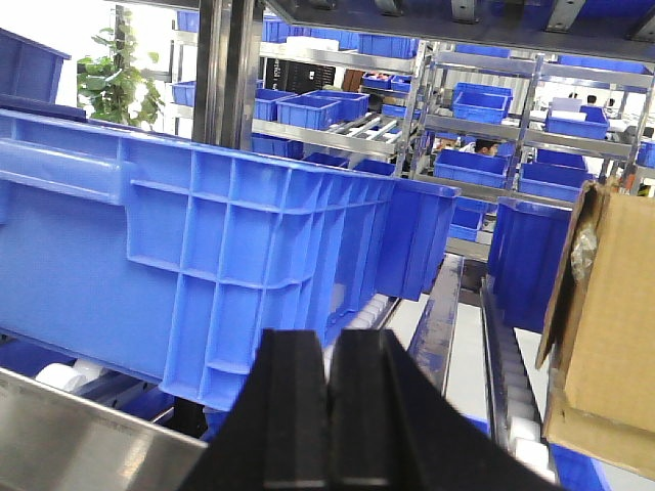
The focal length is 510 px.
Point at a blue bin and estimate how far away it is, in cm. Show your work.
Location: (422, 210)
Edges: (401, 297), (428, 184)
Size in the image = √((428 − 401)² + (297 − 184)²) = 116 px
Actual size ≈ 16.6 cm
Distance from the camera = focal length × actual size ÷ size in the image = 510 × 16.6 ÷ 116 = 73.0 cm
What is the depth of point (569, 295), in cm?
37.8
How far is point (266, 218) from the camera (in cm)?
30.5
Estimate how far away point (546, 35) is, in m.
0.962
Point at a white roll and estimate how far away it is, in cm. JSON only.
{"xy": [57, 375], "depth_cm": 34.4}
